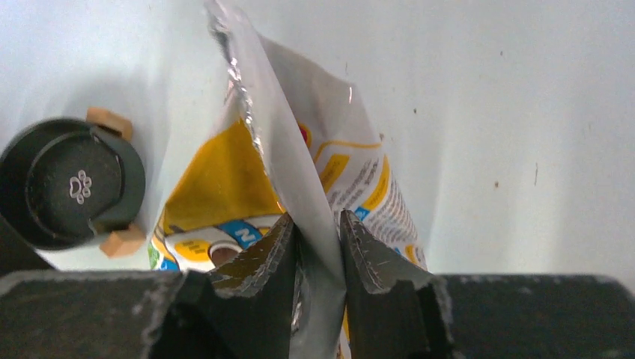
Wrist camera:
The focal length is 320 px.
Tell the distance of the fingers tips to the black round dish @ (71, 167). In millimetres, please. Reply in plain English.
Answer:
From the fingertips, the distance to the black round dish @ (71, 167) comes to 320mm.
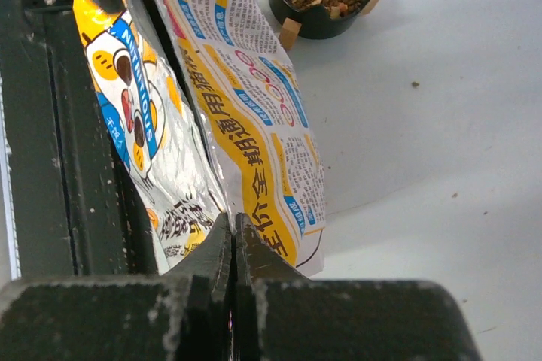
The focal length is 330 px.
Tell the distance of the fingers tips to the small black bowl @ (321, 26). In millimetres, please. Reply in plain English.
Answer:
From the fingertips, the distance to the small black bowl @ (321, 26) comes to 344mm.
